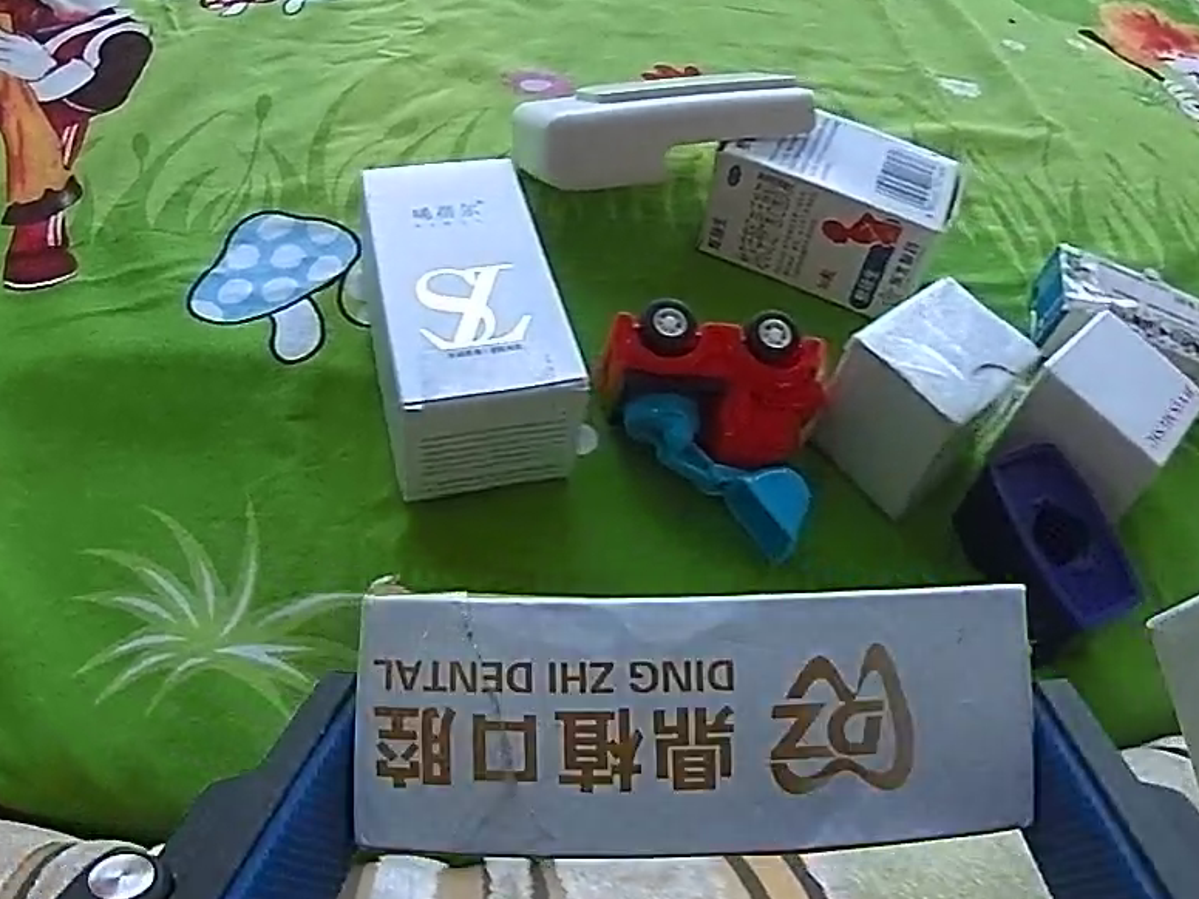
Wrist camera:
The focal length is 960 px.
Q: which direction does the dark blue small open box at (1051,544) have to move sideways to be centered in the pic?
A. right B. left
A: B.
Q: In this gripper camera view, is the plain white carton at (927,390) narrow enough to fit between fingers that open to 7 centimetres?
A. Yes B. No
A: A.
Q: in this photo, which way does the barcode have to slide to end up at the white flat bar-shaped case at (657,127): right or left?
A. right B. left
A: B.
Q: The barcode stays where it is. Does the overturned red toy truck need to be moved left or right to reach it?
A. right B. left
A: A.
Q: Which way along the image's horizontal axis does the plain white carton at (927,390) need to go to meet the overturned red toy truck? Select left or right.
A. right B. left
A: B.
Q: can you tell me if the white flat bar-shaped case at (657,127) is down or up from the overturned red toy truck in the picture?
A. down B. up
A: B.
